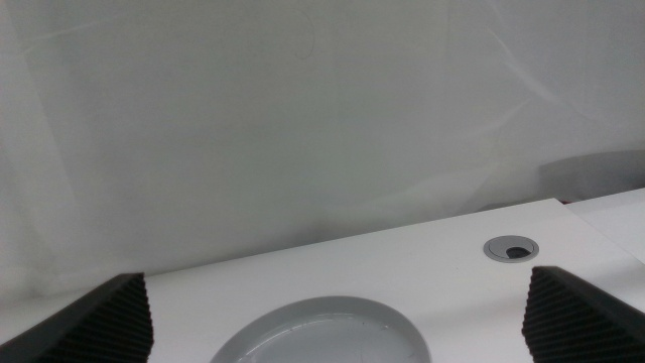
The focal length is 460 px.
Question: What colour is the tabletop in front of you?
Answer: The tabletop is white.

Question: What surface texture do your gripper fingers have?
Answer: Fine parallel ridges

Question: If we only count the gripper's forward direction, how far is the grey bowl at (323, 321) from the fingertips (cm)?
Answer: 26.6 cm

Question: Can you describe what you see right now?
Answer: I see a white table with a round grey dish partly in view between my two dark gripper fingers, a round fitting set into the tabletop, and a pale sheet-like backdrop behind it.

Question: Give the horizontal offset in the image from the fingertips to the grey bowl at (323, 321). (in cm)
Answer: 0.8 cm left

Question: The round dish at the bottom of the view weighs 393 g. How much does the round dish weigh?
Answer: The round dish weighs 393 g.

